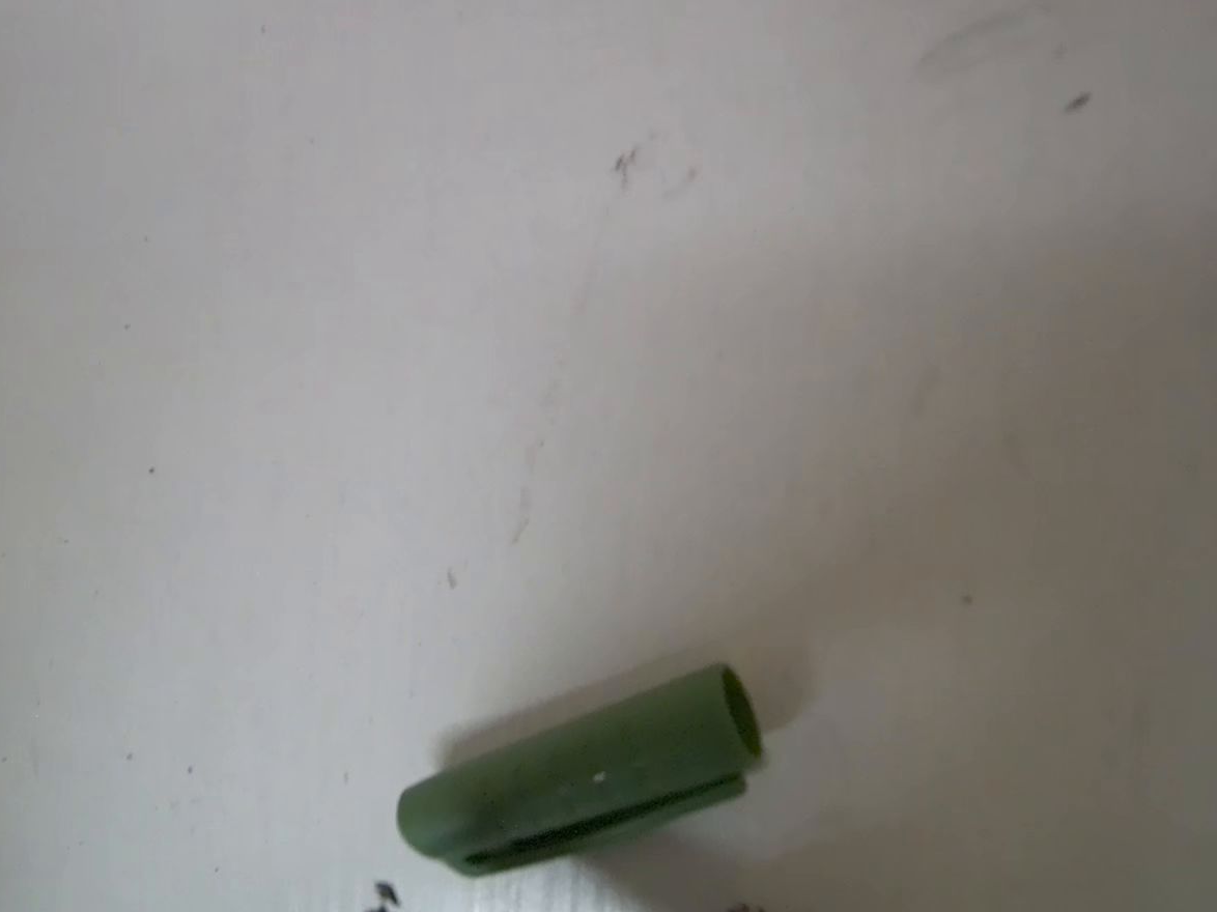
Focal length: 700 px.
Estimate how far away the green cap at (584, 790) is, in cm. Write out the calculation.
Actual size ~ 1.9 cm
Edges: (559, 724), (605, 845)
Size in pixels = sqrt((605 - 559)**2 + (845 - 724)**2) = 129 px
Distance from the camera = focal length * actual size / size in pixels = 700 * 1.9 / 129 = 10.3 cm
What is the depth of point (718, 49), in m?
0.099
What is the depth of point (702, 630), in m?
0.101
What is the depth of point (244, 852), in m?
0.141
